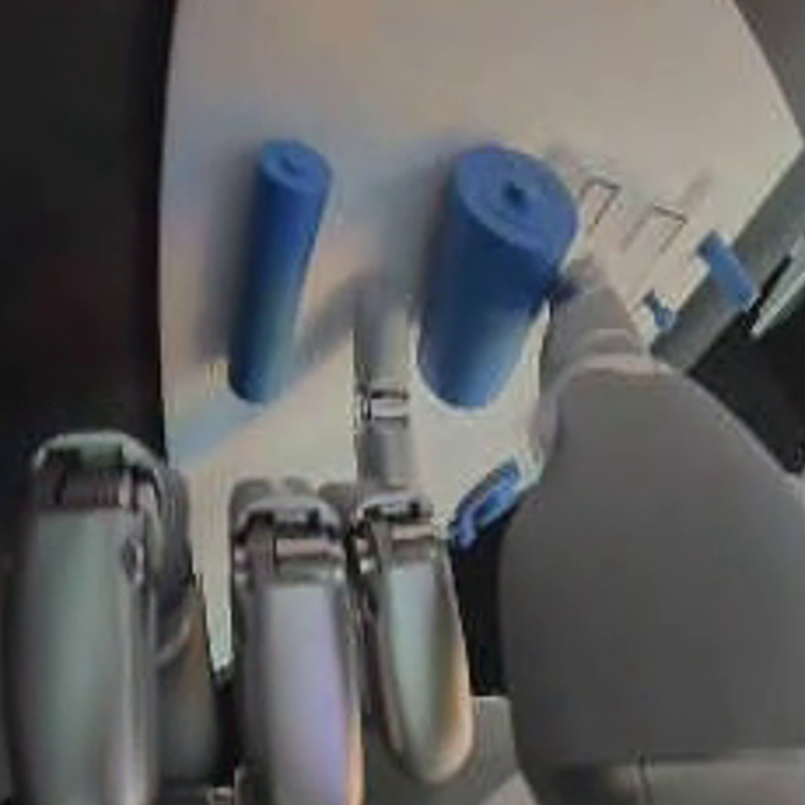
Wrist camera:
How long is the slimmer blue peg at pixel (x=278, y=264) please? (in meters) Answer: Maybe 0.048 meters.
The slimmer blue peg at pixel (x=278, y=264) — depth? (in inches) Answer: Around 3.1 inches.
